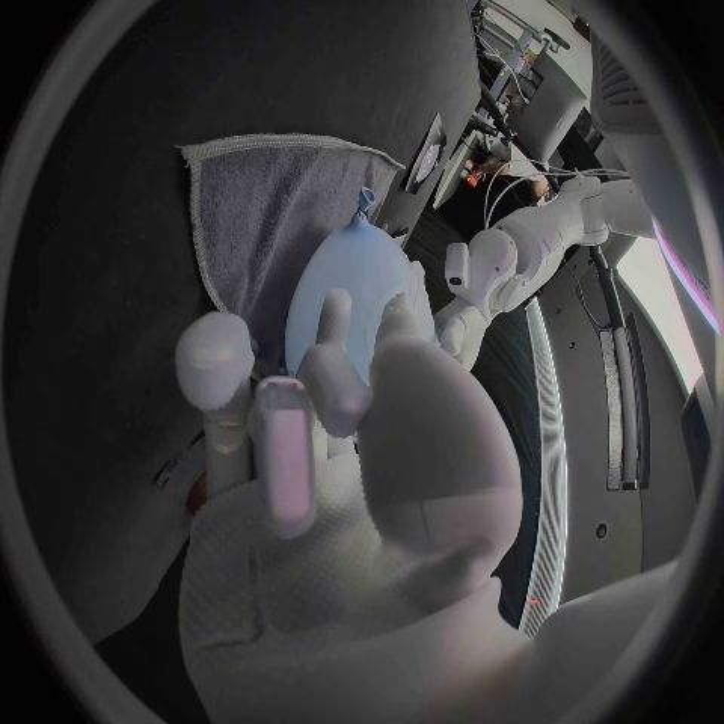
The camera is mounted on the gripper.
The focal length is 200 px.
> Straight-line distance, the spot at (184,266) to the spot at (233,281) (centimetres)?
4.2 centimetres
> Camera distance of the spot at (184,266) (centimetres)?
9.1 centimetres
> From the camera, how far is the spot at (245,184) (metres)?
0.095 metres
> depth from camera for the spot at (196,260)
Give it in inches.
3.8 inches
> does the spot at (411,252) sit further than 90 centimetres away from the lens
yes
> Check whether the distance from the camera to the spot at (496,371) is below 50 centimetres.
no
